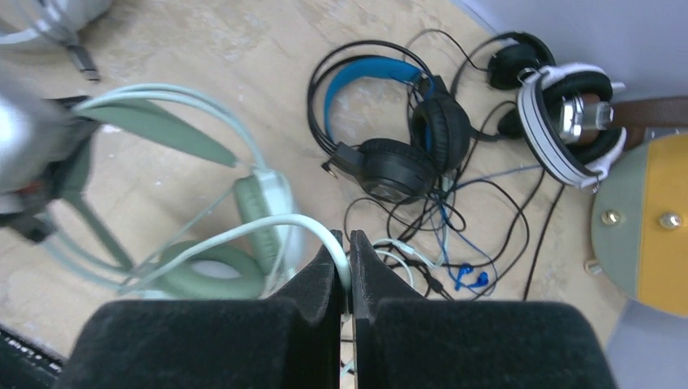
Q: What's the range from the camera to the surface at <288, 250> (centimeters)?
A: Around 32.0 centimeters
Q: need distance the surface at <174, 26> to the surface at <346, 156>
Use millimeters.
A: Around 286 millimeters
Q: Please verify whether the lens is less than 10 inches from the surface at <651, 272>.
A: No
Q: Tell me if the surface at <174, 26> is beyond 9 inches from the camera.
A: Yes
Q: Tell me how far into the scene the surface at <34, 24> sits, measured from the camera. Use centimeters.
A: Around 37.4 centimeters
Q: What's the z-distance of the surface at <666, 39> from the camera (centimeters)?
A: Around 43.9 centimeters
